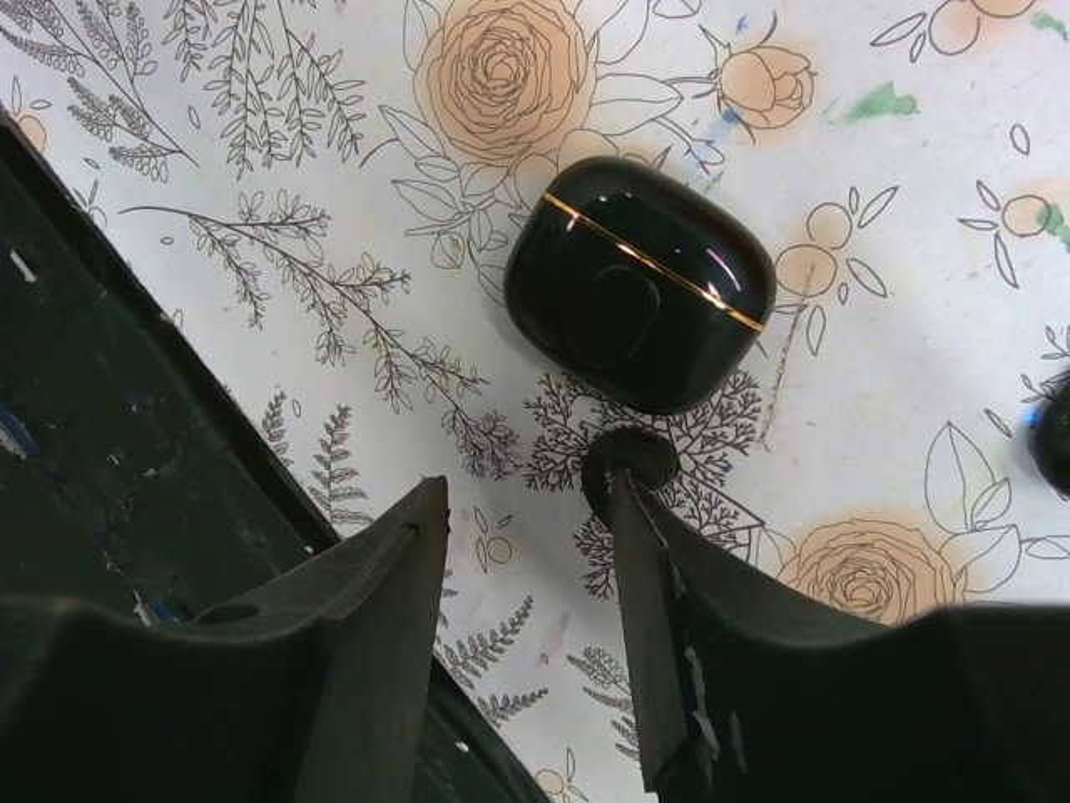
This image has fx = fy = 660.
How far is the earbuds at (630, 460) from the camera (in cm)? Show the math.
Real size ~ 2.4 cm
Edges: (585, 495), (662, 437)
Size in the image = sqrt((662 - 585)**2 + (495 - 437)**2) = 96 px
Distance from the camera = focal length * real size / size in the image = 660 * 2.4 / 96 = 16.5 cm
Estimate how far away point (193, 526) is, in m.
0.205
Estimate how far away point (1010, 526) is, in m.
0.143
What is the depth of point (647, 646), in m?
0.101
